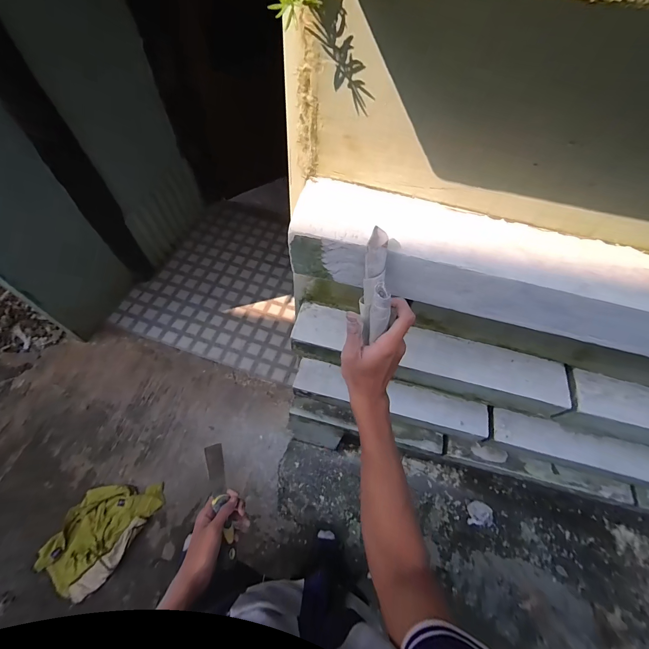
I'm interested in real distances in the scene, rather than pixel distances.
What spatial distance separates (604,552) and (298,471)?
1.33 m

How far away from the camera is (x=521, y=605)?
119.8 centimetres

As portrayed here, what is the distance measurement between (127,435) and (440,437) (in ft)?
4.71

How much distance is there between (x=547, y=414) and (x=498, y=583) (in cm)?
112.2

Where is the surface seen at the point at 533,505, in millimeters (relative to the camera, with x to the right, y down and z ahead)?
(937, 813, 1359)

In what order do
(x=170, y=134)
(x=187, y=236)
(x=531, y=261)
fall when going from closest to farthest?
(x=531, y=261), (x=170, y=134), (x=187, y=236)

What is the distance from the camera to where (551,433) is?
0.79m

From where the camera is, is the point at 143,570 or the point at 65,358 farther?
the point at 65,358

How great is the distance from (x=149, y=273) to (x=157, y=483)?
1.24 meters

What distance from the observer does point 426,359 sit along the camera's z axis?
2.031ft

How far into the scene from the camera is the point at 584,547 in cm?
128.6

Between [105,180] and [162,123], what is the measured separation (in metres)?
0.51

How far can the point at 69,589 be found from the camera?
1.15 meters

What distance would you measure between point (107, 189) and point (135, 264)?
0.45m

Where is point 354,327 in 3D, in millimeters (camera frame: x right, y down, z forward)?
(36, 3, 366)

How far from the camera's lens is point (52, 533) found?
1247 mm

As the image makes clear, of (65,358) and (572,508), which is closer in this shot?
(572,508)

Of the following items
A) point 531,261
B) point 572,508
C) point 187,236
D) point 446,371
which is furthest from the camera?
point 187,236

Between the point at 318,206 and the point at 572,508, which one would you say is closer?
the point at 318,206

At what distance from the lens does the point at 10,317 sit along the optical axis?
1804 mm

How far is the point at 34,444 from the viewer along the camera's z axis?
1.40m

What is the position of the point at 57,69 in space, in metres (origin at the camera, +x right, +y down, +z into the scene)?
(-1.063, -1.015, 1.205)

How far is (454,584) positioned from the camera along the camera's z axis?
1212 mm
